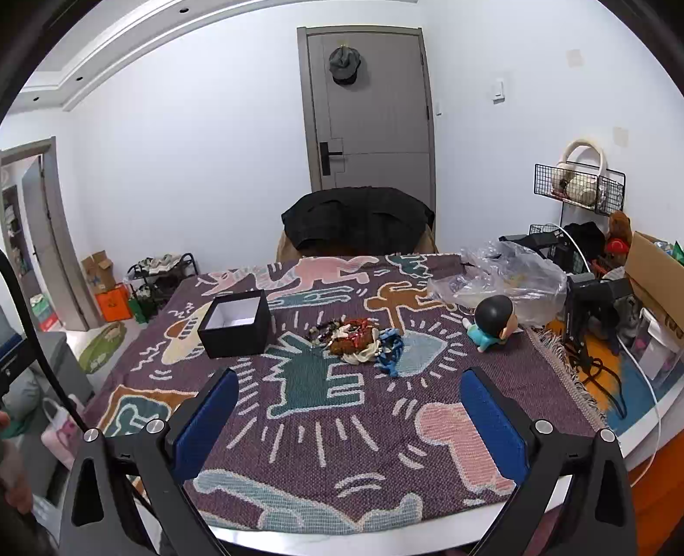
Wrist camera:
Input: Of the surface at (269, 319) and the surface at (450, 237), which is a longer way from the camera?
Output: the surface at (450, 237)
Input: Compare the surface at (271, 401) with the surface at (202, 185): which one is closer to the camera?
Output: the surface at (271, 401)
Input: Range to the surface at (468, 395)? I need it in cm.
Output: approx. 9.9cm
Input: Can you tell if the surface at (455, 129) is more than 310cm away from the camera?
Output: no
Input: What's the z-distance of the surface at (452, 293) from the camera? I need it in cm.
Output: approx. 43.0cm
